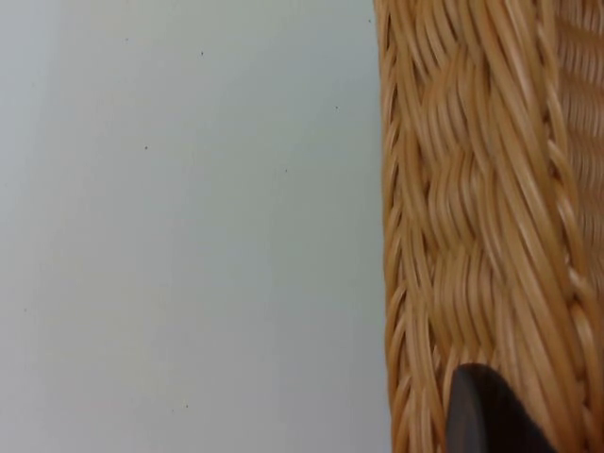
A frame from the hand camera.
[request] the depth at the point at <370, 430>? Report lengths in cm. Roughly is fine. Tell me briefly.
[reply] The camera is 27 cm from the point at <370, 430>.
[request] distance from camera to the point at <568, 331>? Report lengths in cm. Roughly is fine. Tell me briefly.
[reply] About 11 cm.
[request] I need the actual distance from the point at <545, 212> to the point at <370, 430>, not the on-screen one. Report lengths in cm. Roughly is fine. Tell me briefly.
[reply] The distance is about 18 cm.
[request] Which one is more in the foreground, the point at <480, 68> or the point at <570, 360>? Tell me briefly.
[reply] Going with the point at <570, 360>.
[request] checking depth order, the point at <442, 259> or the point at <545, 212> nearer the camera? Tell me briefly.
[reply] Closer: the point at <545, 212>
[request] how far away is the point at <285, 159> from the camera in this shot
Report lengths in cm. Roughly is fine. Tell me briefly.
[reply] It's 27 cm away.
